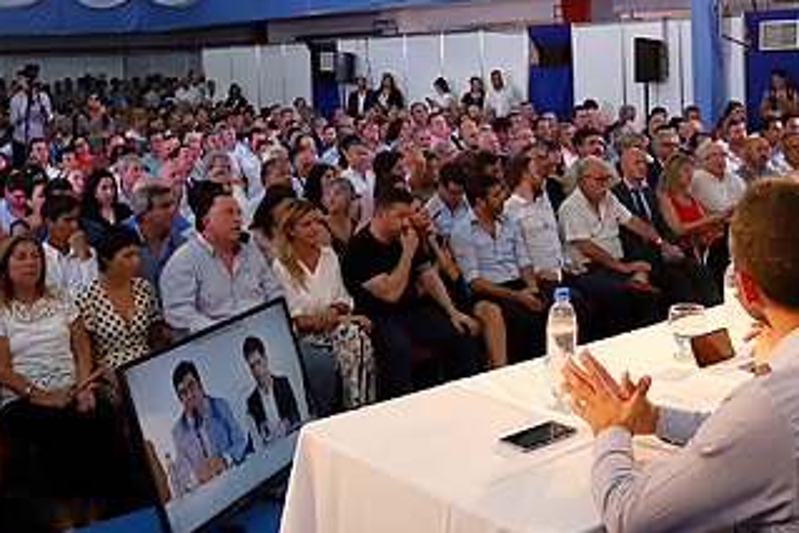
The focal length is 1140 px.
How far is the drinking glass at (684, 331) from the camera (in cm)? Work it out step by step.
Edge pixels: (686, 302), (688, 365)
True span ≈ 16.6 cm
Apparent span = √((688 - 686)² + (365 - 302)²) = 63 px
Distance from the camera = focal length · true span / apparent span = 1140 · 16.6 / 63 = 300.4 cm
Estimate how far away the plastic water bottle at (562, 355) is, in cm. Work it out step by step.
Edge pixels: (563, 287), (561, 410)
True span ≈ 28.3 cm
Apparent span = √((563 - 561)² + (410 - 287)²) = 123 px
Distance from the camera = focal length · true span / apparent span = 1140 · 28.3 / 123 = 262.3 cm
